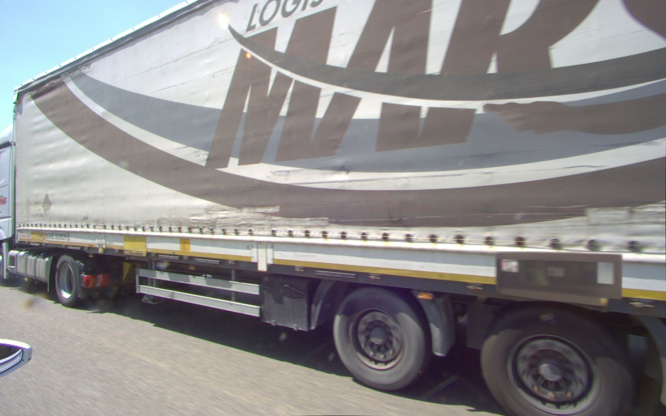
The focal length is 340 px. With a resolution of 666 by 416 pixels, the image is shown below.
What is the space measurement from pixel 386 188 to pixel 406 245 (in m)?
0.48

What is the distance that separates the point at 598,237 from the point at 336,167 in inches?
76.8

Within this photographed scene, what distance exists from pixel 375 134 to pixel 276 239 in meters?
1.40

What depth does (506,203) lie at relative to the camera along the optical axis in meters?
2.37

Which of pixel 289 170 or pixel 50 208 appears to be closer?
pixel 289 170

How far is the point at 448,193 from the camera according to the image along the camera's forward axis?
257 centimetres

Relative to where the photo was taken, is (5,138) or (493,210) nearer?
(493,210)

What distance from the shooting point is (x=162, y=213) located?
4.41 meters

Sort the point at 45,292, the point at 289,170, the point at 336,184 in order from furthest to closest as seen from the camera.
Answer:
the point at 45,292
the point at 289,170
the point at 336,184

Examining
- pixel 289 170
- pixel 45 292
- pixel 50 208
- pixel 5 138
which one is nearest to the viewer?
pixel 289 170

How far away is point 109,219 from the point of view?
509 centimetres

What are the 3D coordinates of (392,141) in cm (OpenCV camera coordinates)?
(49, -57, 279)

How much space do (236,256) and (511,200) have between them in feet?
8.96

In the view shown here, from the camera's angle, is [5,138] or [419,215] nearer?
[419,215]

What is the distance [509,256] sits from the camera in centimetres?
235

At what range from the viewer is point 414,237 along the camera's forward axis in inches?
105

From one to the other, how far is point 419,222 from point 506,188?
0.66m

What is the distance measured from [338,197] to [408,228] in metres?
0.70

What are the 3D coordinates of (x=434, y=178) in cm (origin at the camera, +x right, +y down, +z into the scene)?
(78, -26, 262)

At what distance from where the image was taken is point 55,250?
6.90 meters

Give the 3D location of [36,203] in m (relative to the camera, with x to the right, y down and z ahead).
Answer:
(-5.62, -0.19, 6.45)

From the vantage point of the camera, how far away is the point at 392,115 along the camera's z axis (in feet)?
9.10

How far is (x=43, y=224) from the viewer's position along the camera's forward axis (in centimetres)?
626
